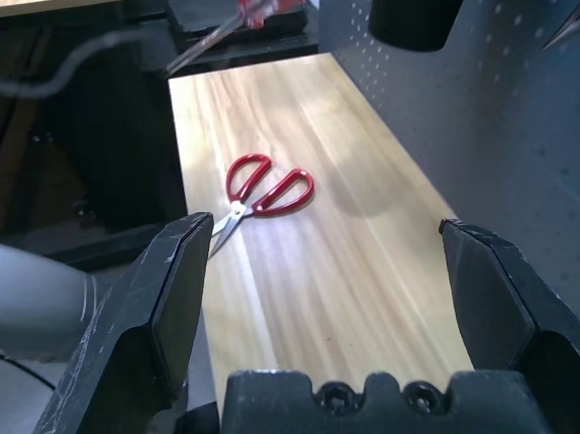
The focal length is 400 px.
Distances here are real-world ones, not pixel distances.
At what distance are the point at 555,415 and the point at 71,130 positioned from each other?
1.030 metres

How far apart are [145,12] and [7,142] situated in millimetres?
874

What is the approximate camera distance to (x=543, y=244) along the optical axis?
1.091ft

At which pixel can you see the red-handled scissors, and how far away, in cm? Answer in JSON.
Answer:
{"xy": [237, 209], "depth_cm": 45.9}

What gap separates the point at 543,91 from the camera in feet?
0.966

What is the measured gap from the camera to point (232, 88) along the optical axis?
0.649 meters

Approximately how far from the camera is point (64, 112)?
2.867 feet

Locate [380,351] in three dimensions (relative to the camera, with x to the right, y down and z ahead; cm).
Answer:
(7.9, 11.8, 35.1)

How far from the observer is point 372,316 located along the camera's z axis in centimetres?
37.2

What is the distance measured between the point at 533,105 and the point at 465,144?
96mm

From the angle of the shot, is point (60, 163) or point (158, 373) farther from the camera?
point (60, 163)

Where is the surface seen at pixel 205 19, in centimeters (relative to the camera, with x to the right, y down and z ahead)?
(-20.7, -48.5, 96.9)

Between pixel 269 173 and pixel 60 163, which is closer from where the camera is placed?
pixel 269 173

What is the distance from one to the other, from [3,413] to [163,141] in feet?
2.407

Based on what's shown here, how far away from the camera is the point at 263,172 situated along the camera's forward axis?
500mm

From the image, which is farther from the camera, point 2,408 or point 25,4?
point 2,408

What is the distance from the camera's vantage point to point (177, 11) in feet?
3.330

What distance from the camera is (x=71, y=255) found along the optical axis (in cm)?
107.2
